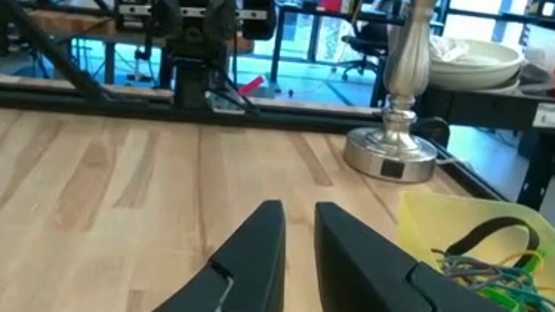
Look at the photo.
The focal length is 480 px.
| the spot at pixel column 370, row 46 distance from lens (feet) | 15.1 |
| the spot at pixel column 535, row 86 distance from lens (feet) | 4.8 |
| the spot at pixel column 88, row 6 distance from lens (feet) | 6.3 |
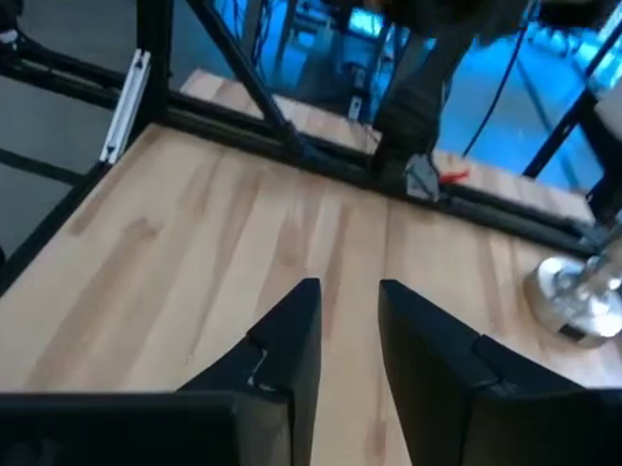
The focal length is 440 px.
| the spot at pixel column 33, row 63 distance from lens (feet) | 2.1 |
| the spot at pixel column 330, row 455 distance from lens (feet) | 1.3 |
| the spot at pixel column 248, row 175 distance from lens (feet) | 2.1 |
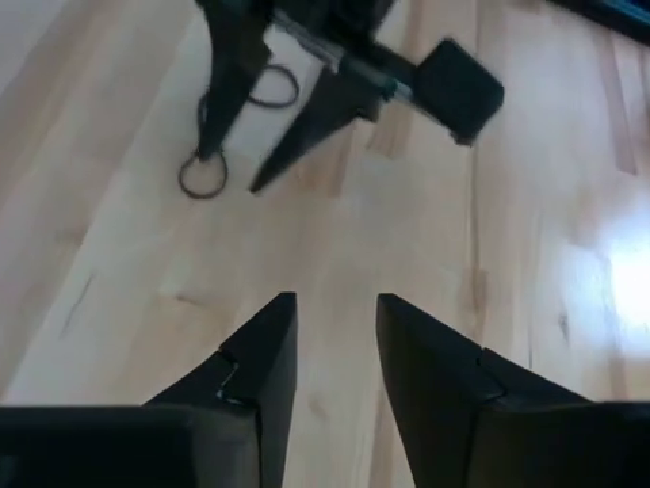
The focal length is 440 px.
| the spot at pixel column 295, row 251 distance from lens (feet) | 0.9 |
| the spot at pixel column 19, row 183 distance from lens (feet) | 0.7 |
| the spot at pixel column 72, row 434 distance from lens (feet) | 0.1 |
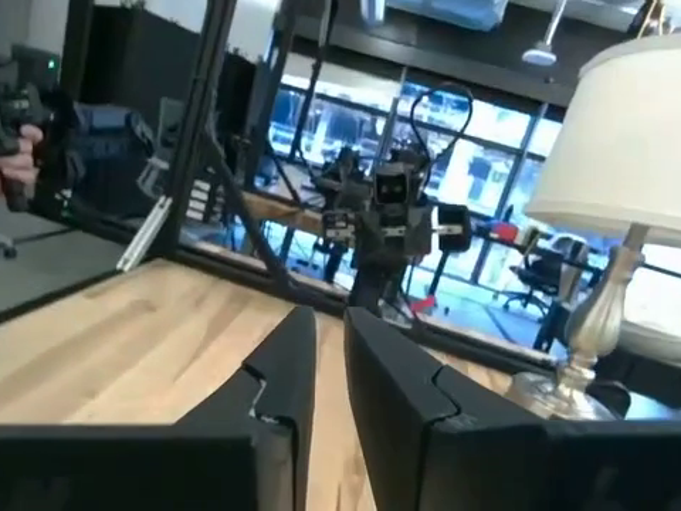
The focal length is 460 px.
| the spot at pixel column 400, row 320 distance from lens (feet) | 2.6 |
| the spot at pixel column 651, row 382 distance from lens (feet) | 4.0 |
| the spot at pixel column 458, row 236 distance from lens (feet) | 2.0 |
